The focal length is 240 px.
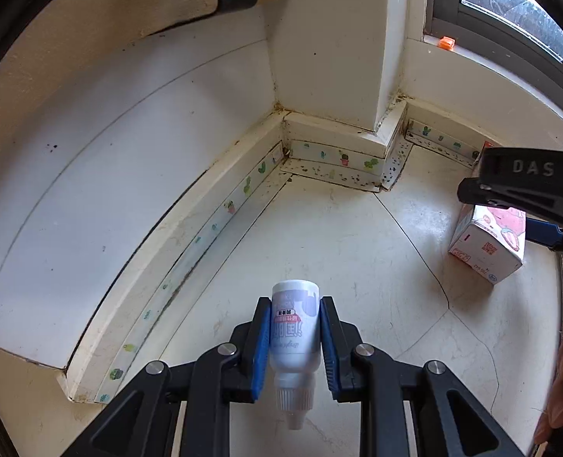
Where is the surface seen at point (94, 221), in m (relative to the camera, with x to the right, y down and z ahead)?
(-0.094, -0.005, 0.093)

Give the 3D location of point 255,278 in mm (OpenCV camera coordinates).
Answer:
(-17, 32, 151)

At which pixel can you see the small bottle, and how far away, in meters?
[294,331], 0.096 meters

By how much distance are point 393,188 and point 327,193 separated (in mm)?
58

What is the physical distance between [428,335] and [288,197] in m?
0.14

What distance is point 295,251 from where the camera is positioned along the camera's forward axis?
0.16 meters

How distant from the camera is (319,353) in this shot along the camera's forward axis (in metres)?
0.10

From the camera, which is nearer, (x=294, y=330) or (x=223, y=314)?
(x=294, y=330)

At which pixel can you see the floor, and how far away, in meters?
(351, 246), 0.157 meters

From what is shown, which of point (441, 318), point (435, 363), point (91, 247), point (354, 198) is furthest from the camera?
point (354, 198)

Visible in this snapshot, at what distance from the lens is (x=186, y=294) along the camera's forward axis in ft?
0.48

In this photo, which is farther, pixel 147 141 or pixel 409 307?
pixel 409 307

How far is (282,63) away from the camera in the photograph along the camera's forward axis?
0.514ft

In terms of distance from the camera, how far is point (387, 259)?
148 mm

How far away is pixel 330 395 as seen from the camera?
105 millimetres

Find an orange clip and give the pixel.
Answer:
[446, 43]

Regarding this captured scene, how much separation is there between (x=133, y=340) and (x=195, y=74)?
0.544ft

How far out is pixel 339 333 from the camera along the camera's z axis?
0.09 meters

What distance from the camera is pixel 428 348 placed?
111 mm

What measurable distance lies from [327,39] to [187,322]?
21.0cm
